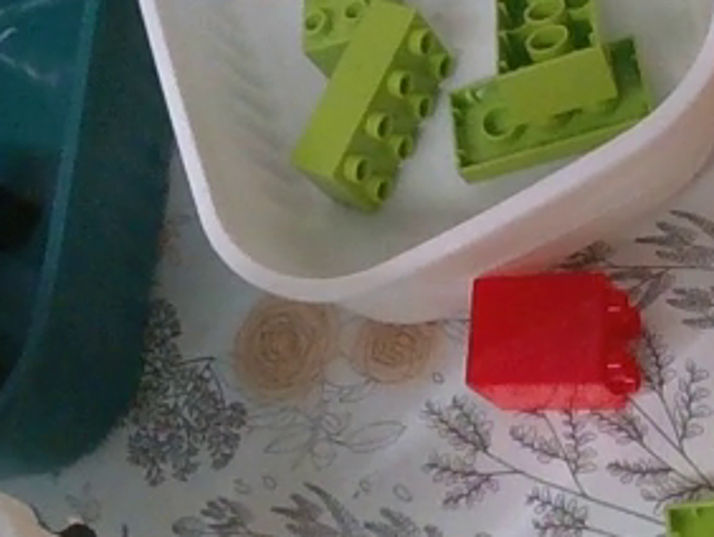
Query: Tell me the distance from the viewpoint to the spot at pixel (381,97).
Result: approximately 323 millimeters
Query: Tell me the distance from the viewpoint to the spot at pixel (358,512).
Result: approximately 308 millimeters
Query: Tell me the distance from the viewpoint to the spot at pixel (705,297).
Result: approximately 282 millimeters
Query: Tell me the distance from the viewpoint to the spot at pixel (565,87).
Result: approximately 286 millimeters
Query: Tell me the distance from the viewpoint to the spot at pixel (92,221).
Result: approximately 330 millimeters
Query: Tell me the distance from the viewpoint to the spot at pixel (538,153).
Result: approximately 306 millimeters
